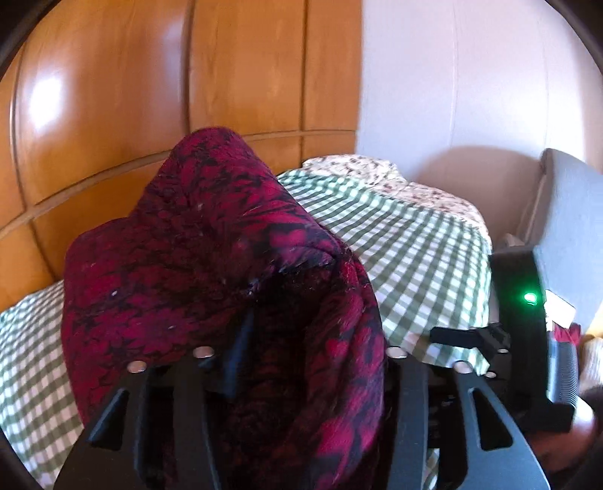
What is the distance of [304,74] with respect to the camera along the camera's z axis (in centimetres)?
57.6

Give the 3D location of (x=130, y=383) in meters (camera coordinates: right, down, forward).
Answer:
(-0.056, 0.042, 0.053)

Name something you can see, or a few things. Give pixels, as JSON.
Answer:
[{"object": "wooden wardrobe", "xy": [113, 113]}, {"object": "grey chair", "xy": [573, 226]}]

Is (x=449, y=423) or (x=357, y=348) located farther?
(x=357, y=348)

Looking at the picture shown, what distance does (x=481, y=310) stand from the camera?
9.75 inches

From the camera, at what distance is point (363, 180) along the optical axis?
69.1 centimetres

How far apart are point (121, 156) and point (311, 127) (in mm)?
600

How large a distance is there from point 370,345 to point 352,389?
0.019 meters

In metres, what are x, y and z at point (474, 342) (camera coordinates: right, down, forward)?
(0.167, 0.084, 0.169)

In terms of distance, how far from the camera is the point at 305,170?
709mm

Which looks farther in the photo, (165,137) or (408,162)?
(408,162)

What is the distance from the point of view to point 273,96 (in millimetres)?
535

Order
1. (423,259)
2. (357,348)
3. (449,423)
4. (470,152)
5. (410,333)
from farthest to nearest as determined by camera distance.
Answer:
(470,152) → (423,259) → (410,333) → (357,348) → (449,423)

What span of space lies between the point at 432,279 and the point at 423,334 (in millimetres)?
108

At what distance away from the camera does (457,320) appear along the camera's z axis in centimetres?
23.2

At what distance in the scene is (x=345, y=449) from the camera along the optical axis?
0.157 ft

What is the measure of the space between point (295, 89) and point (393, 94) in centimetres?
50.9

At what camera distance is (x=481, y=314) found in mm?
240
